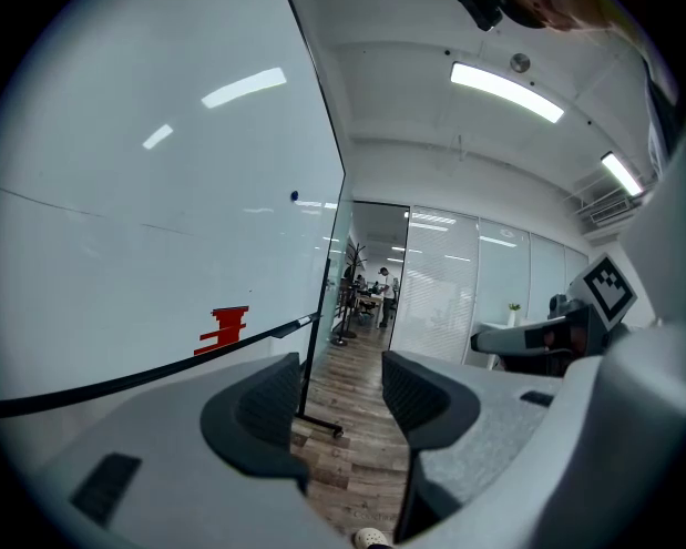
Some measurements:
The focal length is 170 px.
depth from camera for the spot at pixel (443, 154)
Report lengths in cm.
222.1

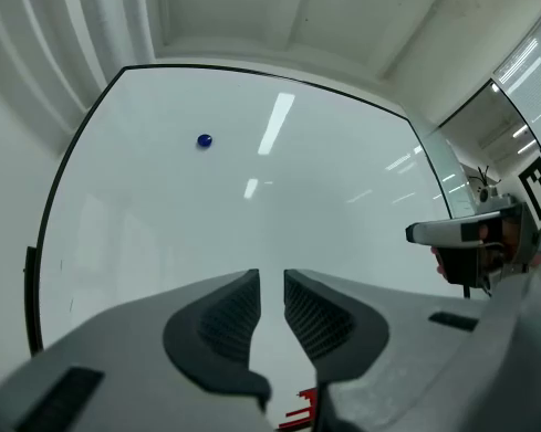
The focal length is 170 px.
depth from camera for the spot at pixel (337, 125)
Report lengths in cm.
42.2

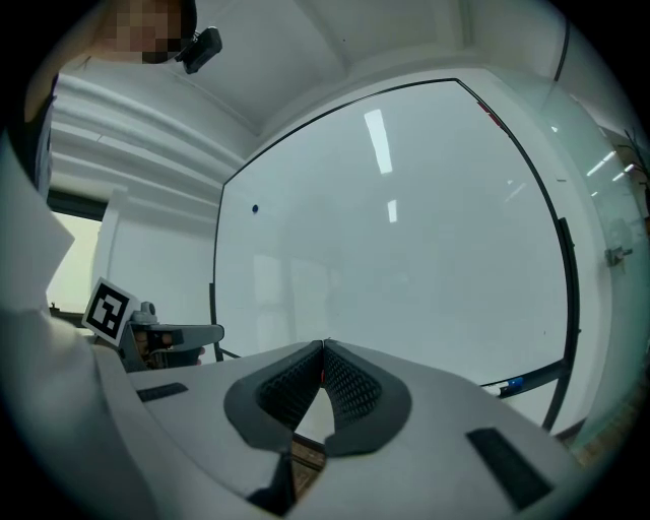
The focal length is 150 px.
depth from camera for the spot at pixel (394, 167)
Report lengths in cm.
31.1

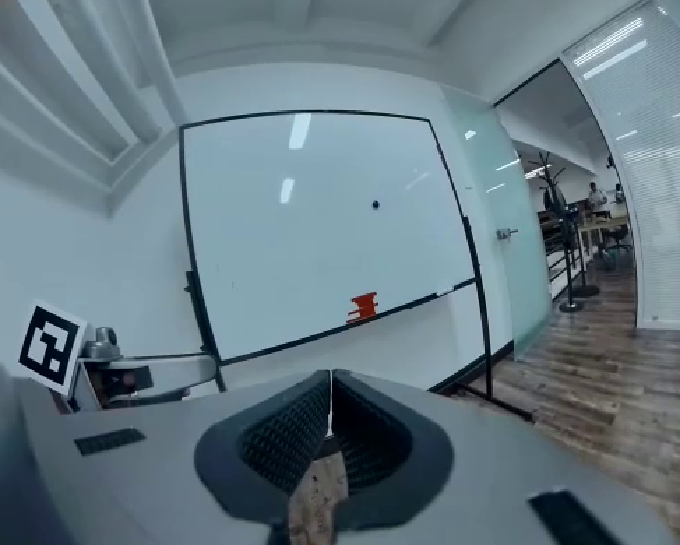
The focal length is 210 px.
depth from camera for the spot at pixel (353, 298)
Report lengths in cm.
77.4

